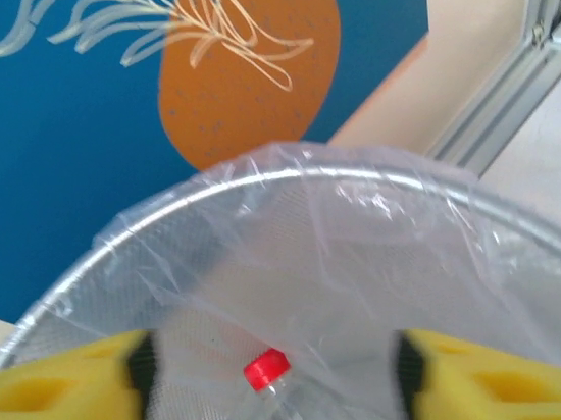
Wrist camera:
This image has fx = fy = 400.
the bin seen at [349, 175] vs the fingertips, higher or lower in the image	Higher
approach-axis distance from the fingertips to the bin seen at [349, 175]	72 mm
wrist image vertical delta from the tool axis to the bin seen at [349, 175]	Up 14 mm
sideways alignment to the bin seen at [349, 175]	Right 29 mm
